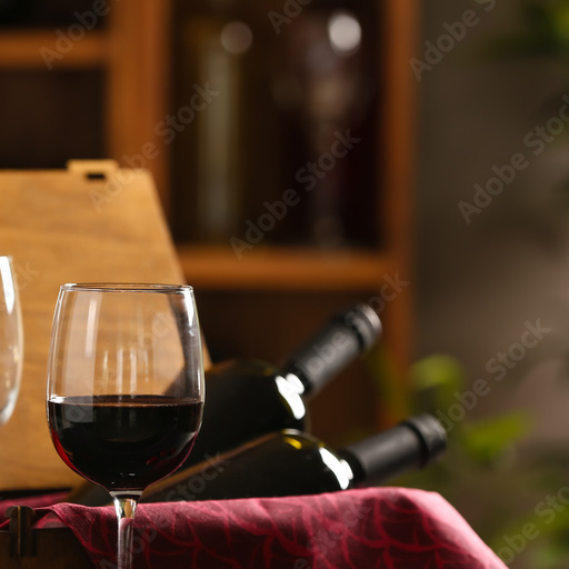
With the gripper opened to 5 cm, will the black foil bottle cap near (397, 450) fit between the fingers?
yes
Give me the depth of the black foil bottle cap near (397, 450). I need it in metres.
1.061 m
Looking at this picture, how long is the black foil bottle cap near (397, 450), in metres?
0.054 m
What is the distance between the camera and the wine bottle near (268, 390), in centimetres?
109.9 cm
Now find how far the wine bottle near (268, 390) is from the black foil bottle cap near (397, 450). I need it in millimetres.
86 mm
